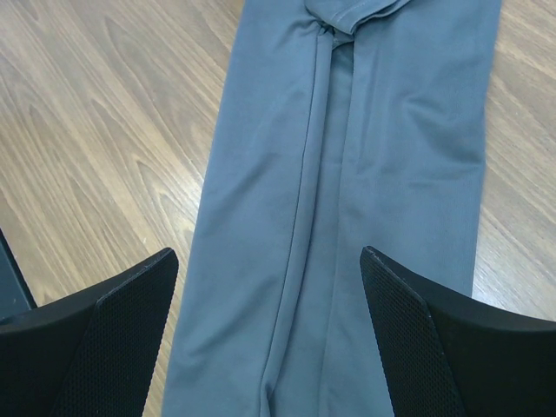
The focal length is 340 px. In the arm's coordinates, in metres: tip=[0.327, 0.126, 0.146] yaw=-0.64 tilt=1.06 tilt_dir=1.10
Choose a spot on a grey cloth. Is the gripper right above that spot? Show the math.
Grey cloth: pixel (348, 147)
Where the gripper would land: (318, 259)
Error right in the picture ≈ 0.028 m
Error up in the picture ≈ 0.090 m
Picture right, in the arm's axes = (cos(yaw), sin(yaw)) = (cos(-0.64), sin(-0.64)) = (0.802, -0.597)
Picture up, in the arm's axes = (-sin(yaw), cos(yaw)) = (0.597, 0.802)
Move = error right · picture right + error up · picture up = 0.028 · (0.802, -0.597) + 0.090 · (0.597, 0.802) = (0.076, 0.055) m
Goal = tip + move = (0.327, 0.126) + (0.076, 0.055) = (0.403, 0.181) m
Length of the move = √(0.076² + 0.055²) = 0.094 m
Lined up (within 0.02 m)? 0.094 ≥ 0.02, so no
